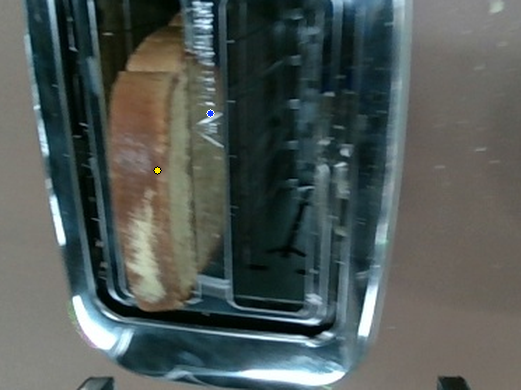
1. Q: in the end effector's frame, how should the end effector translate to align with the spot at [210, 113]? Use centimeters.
Left by 3.1 centimeters, up by 8.5 centimeters
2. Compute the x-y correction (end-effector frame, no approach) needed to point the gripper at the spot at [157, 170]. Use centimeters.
Left by 4.1 centimeters, up by 6.5 centimeters
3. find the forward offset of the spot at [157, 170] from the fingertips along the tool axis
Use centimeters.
Approx. 2.2 centimeters
